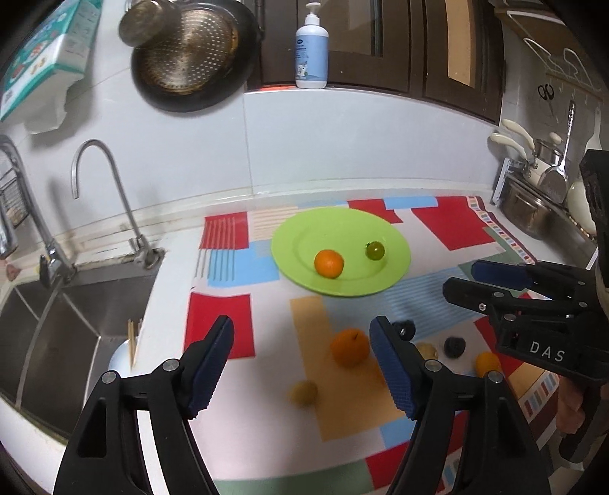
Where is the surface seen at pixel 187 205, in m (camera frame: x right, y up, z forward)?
(-0.231, 0.107, 0.424)

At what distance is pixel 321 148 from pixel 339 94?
0.374 feet

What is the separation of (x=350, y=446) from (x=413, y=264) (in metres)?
0.28

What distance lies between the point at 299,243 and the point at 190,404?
0.33m

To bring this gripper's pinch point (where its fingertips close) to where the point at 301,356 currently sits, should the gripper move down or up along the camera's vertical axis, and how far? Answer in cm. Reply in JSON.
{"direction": "down", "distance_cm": 7.2}

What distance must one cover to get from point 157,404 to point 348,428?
0.19 metres

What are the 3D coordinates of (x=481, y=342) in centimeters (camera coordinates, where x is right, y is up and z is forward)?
(23.8, -11.2, 22.9)

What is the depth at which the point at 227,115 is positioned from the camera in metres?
0.34

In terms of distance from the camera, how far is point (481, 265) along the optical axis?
15.7cm

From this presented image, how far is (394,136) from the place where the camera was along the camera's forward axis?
0.41 m

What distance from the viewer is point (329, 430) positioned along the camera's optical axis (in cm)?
17.5

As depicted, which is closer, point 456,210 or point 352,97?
point 352,97

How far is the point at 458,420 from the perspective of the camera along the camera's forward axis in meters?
0.16

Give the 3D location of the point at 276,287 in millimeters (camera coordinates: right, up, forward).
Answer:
(-35, -40, 317)

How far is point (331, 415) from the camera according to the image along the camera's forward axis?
0.610ft

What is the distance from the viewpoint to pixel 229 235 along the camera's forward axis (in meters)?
0.41

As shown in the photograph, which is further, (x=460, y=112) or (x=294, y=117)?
(x=460, y=112)

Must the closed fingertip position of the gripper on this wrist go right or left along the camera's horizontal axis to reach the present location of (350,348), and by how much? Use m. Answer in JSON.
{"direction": "right", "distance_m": 0.048}

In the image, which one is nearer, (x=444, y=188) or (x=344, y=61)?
(x=344, y=61)

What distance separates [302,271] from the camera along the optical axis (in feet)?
1.06

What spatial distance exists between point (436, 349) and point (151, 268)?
1.517 ft

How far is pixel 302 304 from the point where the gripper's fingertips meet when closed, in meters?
0.17

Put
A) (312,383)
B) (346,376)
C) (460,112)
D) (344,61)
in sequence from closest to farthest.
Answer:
1. (312,383)
2. (346,376)
3. (344,61)
4. (460,112)

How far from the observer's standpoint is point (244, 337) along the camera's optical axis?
256 millimetres

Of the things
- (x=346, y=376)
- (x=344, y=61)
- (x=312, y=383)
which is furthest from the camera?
(x=344, y=61)

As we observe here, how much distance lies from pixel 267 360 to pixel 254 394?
0.04 m

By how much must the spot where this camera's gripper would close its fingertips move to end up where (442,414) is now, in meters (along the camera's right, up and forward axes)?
(0.041, -0.010, -0.083)
